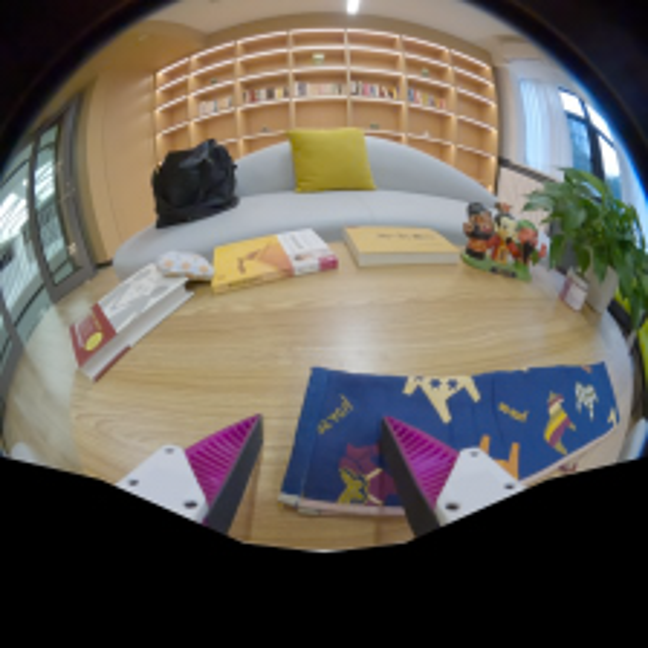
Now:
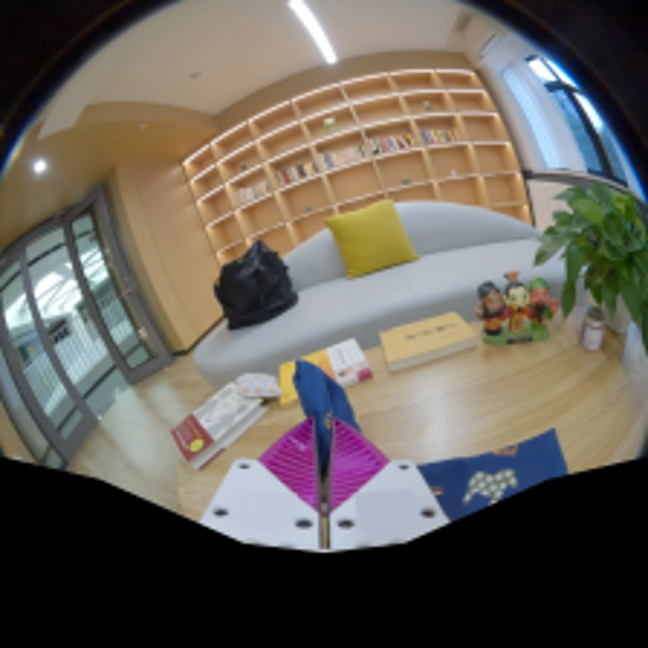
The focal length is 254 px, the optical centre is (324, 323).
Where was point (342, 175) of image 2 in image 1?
[311, 105]
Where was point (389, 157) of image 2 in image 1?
[365, 101]
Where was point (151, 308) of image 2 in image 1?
[84, 215]
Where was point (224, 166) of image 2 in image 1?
[195, 79]
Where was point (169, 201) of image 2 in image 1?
[131, 107]
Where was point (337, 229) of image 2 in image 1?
[297, 143]
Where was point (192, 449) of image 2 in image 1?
[88, 348]
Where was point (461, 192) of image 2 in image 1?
[427, 153]
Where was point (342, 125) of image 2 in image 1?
[330, 63]
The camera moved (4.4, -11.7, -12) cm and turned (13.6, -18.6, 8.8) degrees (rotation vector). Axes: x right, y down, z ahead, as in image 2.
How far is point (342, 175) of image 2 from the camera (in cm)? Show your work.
Match in image 1: (311, 105)
Lens distortion: too large to triangulate
Depth by eye ≈ 243.5 cm
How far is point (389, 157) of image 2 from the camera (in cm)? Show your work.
Match in image 1: (365, 101)
Lens distortion: too large to triangulate
Depth by eye ≈ 225.5 cm
